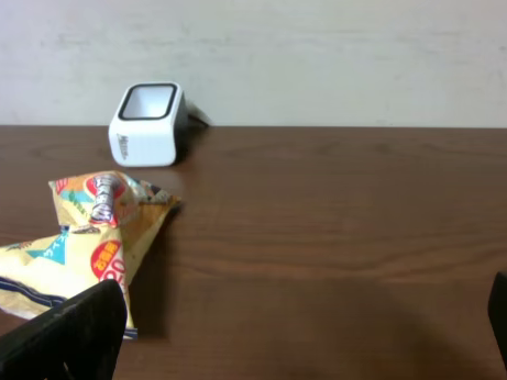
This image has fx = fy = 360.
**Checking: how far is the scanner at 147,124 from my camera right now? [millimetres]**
474 millimetres

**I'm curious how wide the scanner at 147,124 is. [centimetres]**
8.7 centimetres

